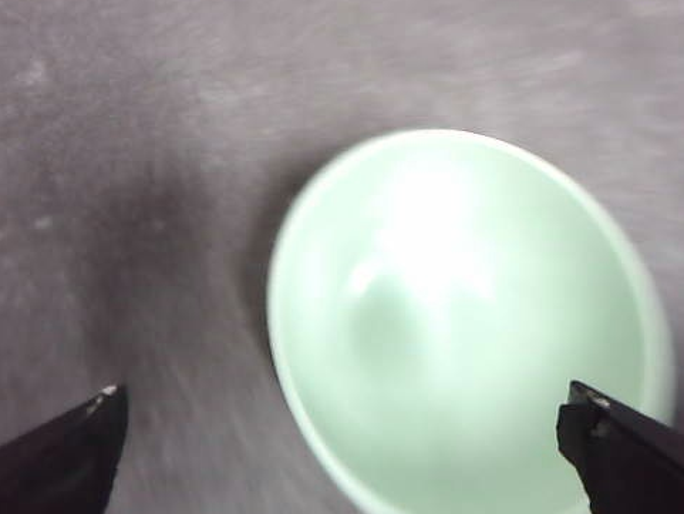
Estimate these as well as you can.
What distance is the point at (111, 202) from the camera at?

25.4 centimeters

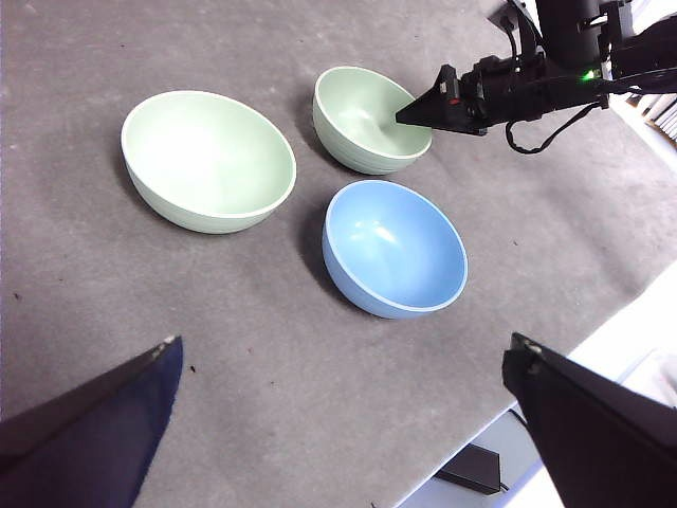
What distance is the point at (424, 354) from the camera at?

43.2 centimeters

